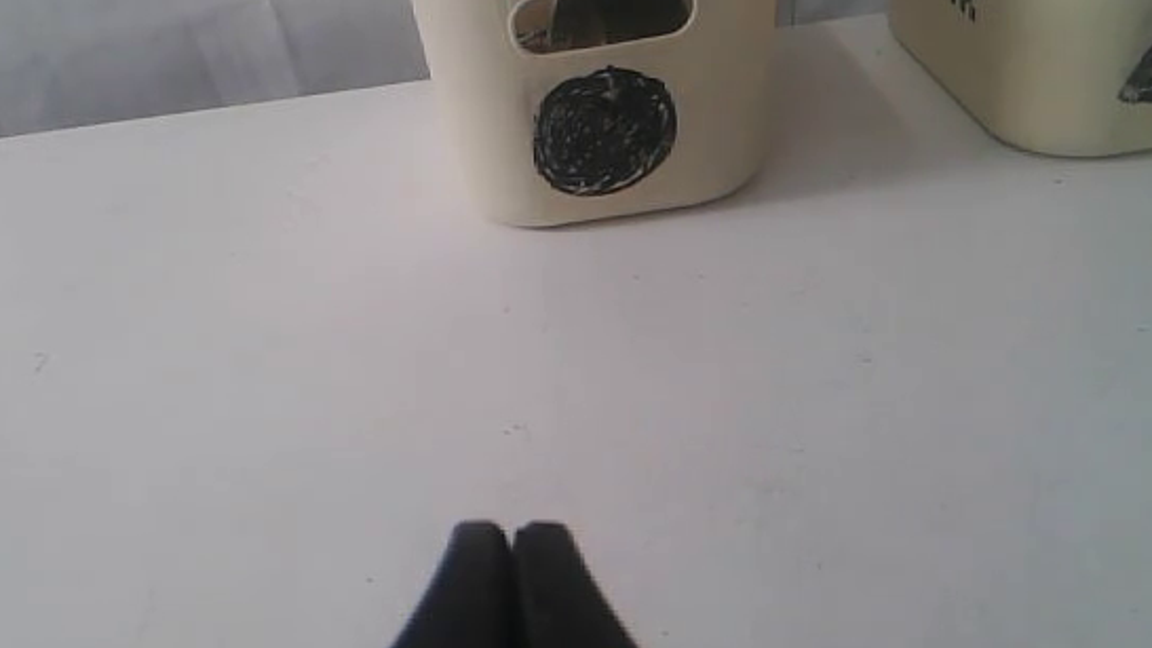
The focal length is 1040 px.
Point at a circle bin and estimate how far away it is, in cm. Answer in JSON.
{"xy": [600, 60], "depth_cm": 45.1}
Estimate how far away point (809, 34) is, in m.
0.674
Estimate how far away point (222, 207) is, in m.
0.593
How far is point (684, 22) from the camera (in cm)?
45.5
